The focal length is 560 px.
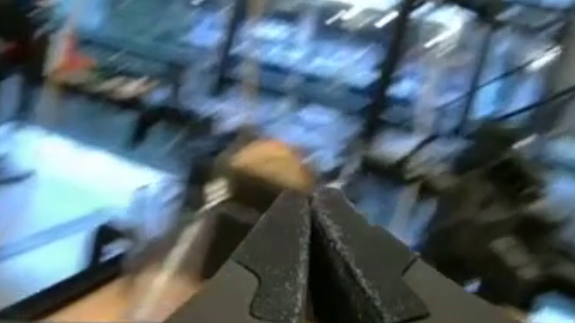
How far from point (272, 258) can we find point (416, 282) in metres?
0.019

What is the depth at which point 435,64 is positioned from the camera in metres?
2.602

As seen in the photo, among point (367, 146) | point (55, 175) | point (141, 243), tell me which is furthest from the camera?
point (55, 175)

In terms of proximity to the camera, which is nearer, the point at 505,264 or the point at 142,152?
the point at 505,264

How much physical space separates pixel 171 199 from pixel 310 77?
2.900m

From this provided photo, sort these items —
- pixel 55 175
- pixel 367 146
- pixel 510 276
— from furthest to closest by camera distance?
1. pixel 55 175
2. pixel 367 146
3. pixel 510 276

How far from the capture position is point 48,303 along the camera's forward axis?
55.3cm

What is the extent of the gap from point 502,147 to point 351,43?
108.26 inches

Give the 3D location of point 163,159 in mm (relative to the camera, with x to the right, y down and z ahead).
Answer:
(-769, -13, 3388)

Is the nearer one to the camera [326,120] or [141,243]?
[141,243]

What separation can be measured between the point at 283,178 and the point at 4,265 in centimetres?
209.8

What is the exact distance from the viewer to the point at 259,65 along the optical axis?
3.468 m

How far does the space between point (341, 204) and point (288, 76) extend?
11.081 feet

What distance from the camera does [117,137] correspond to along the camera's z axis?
3.692 m

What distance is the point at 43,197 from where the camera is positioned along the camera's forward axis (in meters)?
3.127

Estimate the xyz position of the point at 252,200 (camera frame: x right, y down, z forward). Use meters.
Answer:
(-0.044, 0.047, 0.681)

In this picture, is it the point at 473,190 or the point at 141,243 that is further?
the point at 473,190

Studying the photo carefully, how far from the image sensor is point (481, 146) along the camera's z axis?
0.666 meters

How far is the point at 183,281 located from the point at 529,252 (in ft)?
1.175

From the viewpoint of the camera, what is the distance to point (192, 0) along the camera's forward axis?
3.523 meters

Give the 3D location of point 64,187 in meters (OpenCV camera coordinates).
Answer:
(-1.384, 0.159, 3.360)

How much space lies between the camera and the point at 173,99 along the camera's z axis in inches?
92.65

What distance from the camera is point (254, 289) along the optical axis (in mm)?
68
